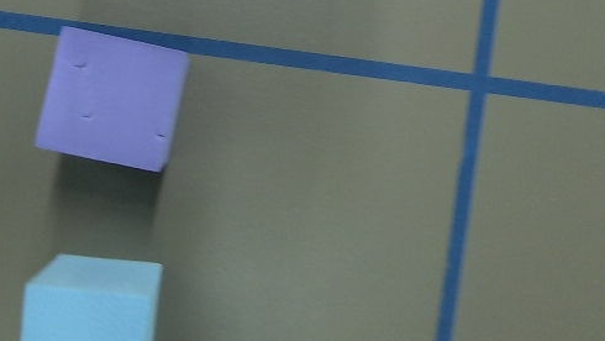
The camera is 338 mm above the work surface.
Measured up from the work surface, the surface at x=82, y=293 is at 60 mm.
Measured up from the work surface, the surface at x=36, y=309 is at 60 mm.
